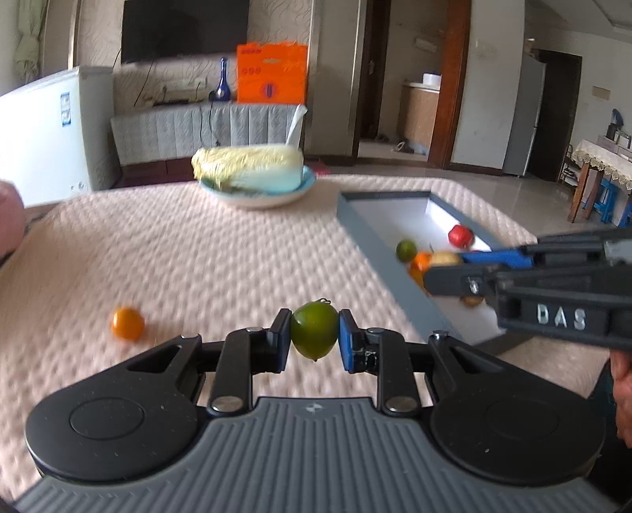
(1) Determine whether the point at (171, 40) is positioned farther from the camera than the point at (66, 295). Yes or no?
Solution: Yes
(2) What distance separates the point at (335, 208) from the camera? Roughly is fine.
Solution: 481 millimeters
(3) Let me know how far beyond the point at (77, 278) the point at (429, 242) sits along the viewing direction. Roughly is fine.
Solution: 130 millimeters
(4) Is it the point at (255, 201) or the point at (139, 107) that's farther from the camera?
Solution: The point at (139, 107)
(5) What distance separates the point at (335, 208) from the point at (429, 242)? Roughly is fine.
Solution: 162 millimeters
